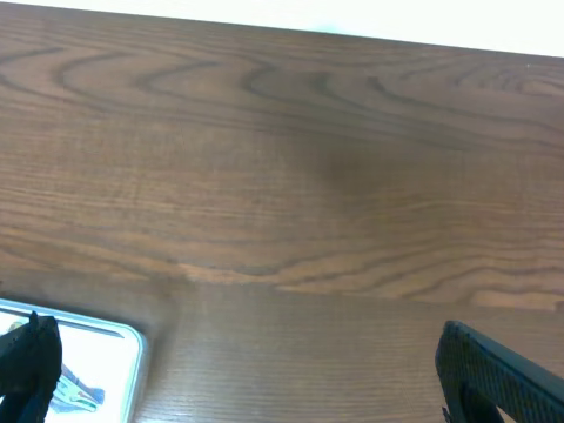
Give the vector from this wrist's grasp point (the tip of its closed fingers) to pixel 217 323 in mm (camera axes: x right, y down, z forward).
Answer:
(-61, 87, 314)

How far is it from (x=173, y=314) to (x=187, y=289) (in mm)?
30

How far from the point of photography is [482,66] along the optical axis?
543mm

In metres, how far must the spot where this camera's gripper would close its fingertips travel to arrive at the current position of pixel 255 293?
0.333

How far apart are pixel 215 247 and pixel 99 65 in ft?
0.932

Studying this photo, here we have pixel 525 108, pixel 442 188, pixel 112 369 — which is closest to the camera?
pixel 112 369

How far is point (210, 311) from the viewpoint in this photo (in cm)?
41.1

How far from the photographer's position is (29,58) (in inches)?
18.20

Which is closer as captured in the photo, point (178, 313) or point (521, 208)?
point (178, 313)

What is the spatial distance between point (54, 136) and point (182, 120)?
6.17 inches

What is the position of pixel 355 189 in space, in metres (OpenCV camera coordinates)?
(0.087, -0.026, 0.470)

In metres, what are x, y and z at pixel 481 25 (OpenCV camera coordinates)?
(0.259, -0.243, 0.518)

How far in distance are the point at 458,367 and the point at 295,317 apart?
0.341 metres

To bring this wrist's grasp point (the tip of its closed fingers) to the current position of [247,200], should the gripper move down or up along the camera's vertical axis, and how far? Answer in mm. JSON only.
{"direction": "up", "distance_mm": 48}

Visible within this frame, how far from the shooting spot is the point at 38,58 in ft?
1.521

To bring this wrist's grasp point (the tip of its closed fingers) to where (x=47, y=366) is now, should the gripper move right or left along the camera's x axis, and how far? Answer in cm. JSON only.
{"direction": "left", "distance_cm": 4.6}

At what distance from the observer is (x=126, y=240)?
0.418 m

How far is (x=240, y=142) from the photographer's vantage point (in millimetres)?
468

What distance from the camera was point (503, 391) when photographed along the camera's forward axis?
2.99 inches

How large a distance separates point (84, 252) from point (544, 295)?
0.529 m

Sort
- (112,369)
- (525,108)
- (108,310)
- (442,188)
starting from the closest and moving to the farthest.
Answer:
1. (112,369)
2. (108,310)
3. (442,188)
4. (525,108)

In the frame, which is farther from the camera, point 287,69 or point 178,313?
point 287,69

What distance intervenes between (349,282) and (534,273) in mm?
221

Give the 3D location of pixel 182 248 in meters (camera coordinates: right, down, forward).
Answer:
(-0.113, 0.042, 0.424)

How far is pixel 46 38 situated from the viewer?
0.473 metres

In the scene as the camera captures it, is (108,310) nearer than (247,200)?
Yes

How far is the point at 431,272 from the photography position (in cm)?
45.5
